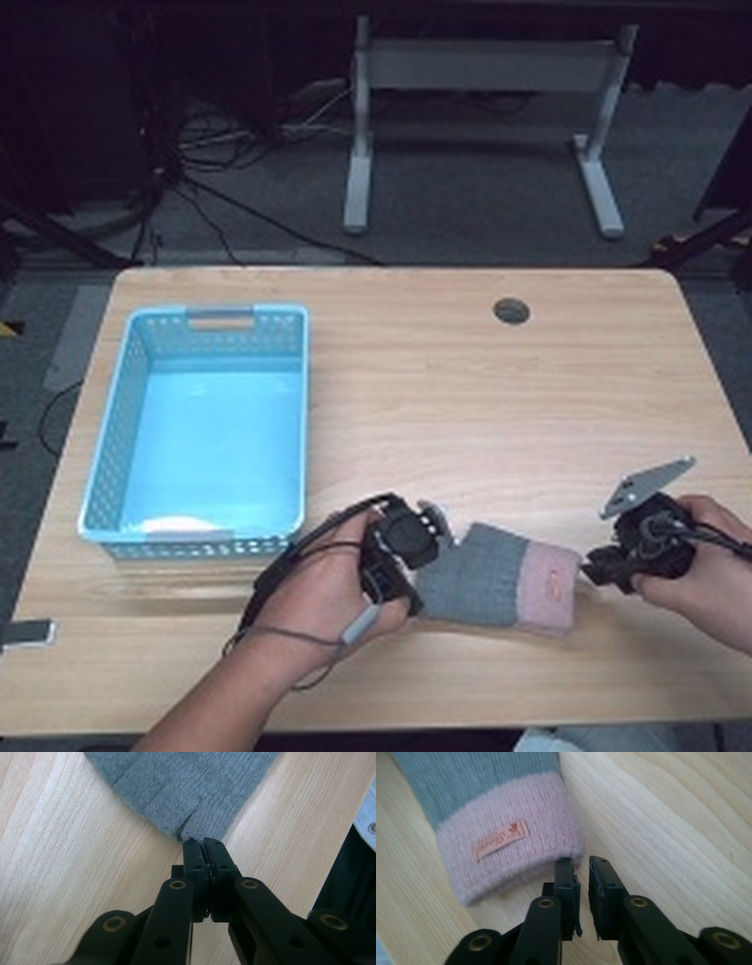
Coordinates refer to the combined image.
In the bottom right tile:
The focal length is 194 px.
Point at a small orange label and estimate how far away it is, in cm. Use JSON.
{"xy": [500, 839], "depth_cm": 10.3}
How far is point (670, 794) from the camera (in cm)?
13.5
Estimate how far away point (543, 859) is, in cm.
10.1
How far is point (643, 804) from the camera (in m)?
0.135
